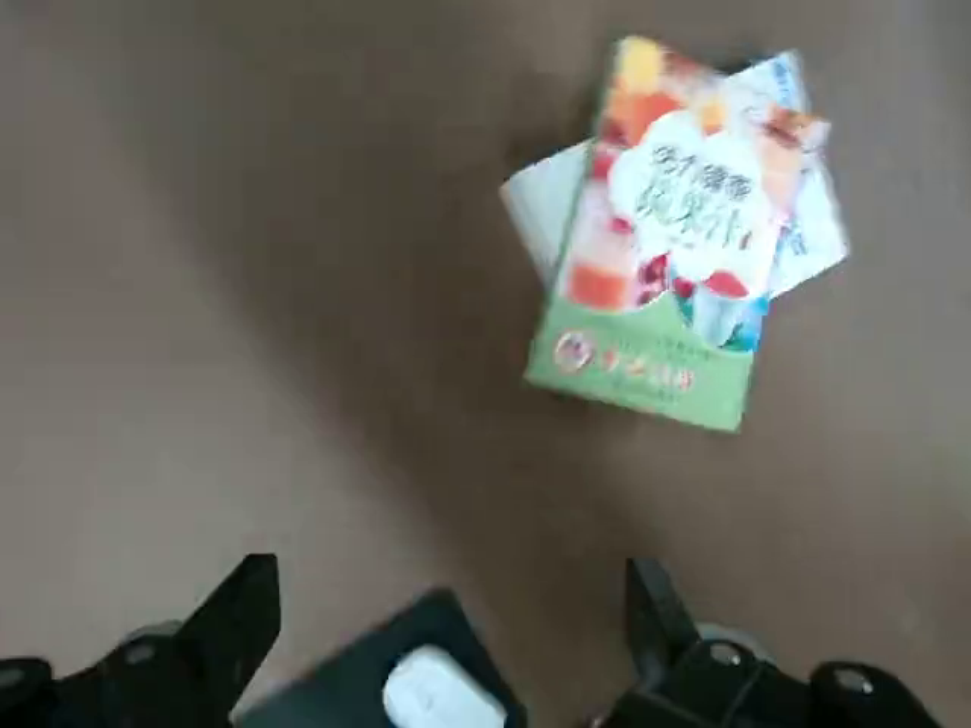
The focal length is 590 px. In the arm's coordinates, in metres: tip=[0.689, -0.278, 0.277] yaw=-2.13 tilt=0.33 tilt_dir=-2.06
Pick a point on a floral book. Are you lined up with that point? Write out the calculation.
Floral book: pixel (695, 160)
Going straight down, the gripper lands at: (355, 403)
Offset right in the picture ≈ 0.242 m
Offset up in the picture ≈ 0.176 m
Picture right, in the arm's axes = (cos(yaw), sin(yaw)) = (cos(-2.13), sin(-2.13)) = (-0.531, -0.848)
Picture up, in the arm's axes = (-sin(yaw), cos(yaw)) = (0.848, -0.531)
Move = offset right × picture right + offset up × picture up = 0.242 × (-0.531, -0.848) + 0.176 × (0.848, -0.531) = (0.021, -0.299) m
New position = tip + move = (0.689, -0.278) + (0.021, -0.299) = (0.710, -0.577) m
Distance to move = √(0.021² + (-0.299)²) = 0.300 m
Lined up (within 0.02 m)? 0.300 ≥ 0.02, so no
